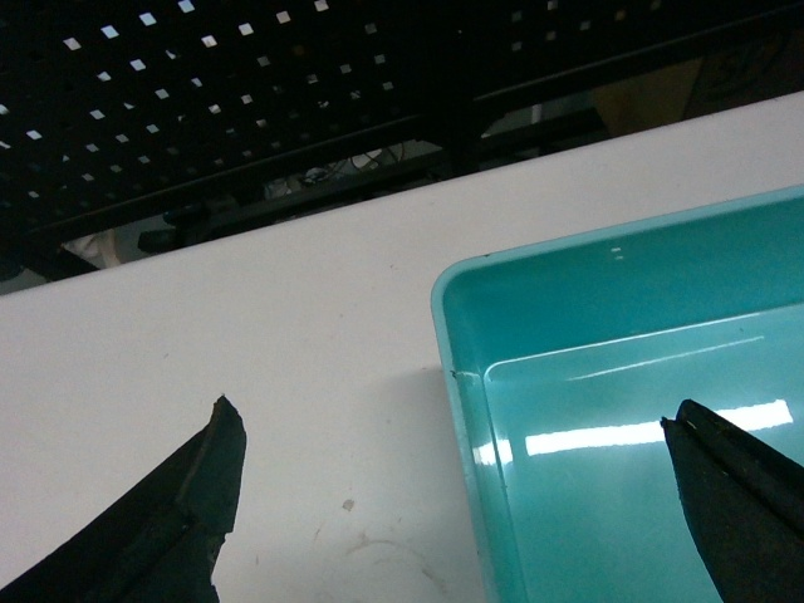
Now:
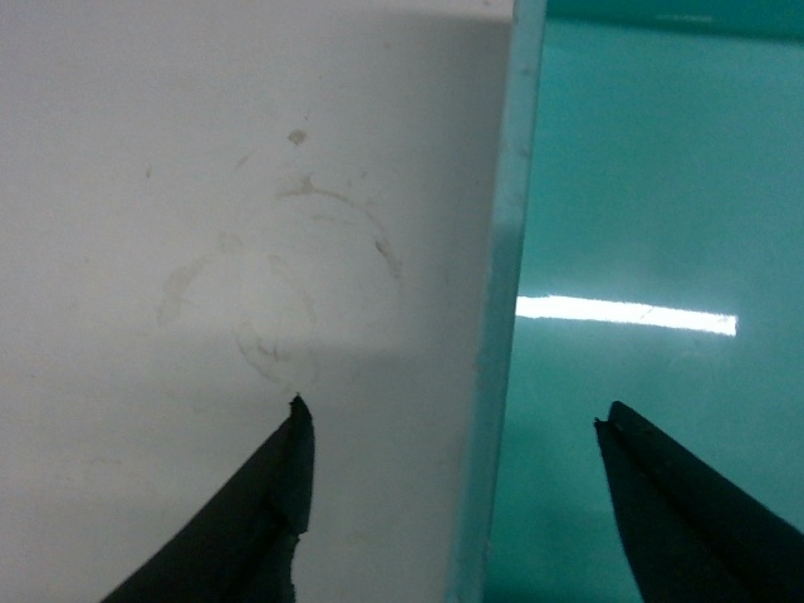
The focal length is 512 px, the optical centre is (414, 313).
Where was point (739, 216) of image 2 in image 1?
[663, 473]
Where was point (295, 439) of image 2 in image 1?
on the gripper
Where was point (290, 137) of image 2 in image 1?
[344, 506]
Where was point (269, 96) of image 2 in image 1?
[322, 479]
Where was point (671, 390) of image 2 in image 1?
out of view
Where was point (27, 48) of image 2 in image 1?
hidden
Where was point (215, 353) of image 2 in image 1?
out of view
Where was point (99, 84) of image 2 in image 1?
hidden
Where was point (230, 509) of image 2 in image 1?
on the gripper
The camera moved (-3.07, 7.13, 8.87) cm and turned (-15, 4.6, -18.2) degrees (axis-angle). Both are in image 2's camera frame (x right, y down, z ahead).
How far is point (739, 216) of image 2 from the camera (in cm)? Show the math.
Match in image 1: (663, 473)
Lens distortion: small
Without the rotation = (663, 473) rotated by (15, -4.6, 18.2) degrees = (565, 390)
Parallax in x = 565 − 739 = -174 px
Pixels from centre = 565 − 414 = 151 px
Depth = (focal length × move right − pixels from centre × move ahead) ÷ parallax = (512 × (-3.07) − 151 × 8.87) ÷ (-174) = (-1571.84 − 1339.37) ÷ (-174) = -2911.21 ÷ (-174) = 16.7 cm
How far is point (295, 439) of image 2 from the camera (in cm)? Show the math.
Match in image 1: it moves with the camera, so can't triangulate
Estimated depth ≈ 8.8 cm
